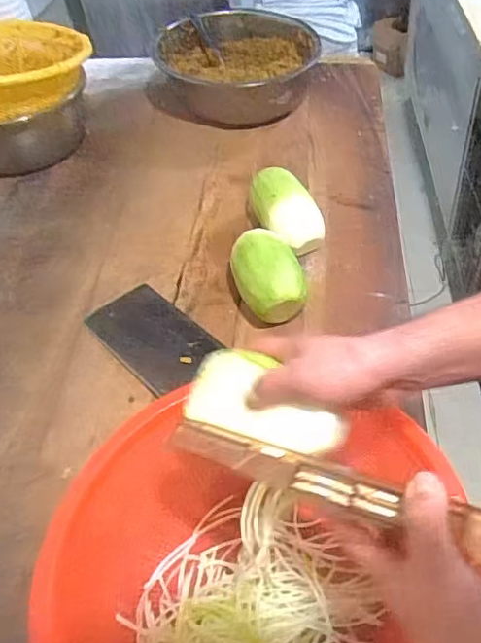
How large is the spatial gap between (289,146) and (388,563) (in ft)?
2.60

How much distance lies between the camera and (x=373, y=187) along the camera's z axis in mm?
892

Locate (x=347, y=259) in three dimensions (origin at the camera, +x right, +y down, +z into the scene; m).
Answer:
(0.156, -0.091, 0.772)

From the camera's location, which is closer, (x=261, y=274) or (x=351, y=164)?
(x=261, y=274)

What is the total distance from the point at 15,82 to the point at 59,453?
0.61 metres

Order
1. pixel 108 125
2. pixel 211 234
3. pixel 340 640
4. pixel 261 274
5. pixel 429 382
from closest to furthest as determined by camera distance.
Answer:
1. pixel 429 382
2. pixel 340 640
3. pixel 261 274
4. pixel 211 234
5. pixel 108 125

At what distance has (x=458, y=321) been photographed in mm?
390

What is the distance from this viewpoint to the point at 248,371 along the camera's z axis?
482mm

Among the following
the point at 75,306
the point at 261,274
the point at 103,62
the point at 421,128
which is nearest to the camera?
the point at 261,274

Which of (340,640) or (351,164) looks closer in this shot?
(340,640)

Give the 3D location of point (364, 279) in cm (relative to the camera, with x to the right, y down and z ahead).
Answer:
(17.5, -6.0, 74.5)

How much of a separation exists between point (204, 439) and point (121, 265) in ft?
1.46

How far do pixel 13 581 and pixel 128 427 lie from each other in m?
0.18

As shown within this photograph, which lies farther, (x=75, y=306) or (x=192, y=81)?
(x=192, y=81)

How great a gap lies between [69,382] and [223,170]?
1.562 ft

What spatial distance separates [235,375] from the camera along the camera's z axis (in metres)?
0.49

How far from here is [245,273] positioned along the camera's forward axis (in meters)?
0.70

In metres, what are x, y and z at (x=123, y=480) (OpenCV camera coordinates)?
(-0.102, 0.143, 0.541)

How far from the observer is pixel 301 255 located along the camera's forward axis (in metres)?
0.80

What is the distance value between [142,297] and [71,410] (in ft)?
0.60

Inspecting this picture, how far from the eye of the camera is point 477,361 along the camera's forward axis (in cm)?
39.0

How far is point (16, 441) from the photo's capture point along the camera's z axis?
64.9cm

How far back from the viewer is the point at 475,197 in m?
1.65
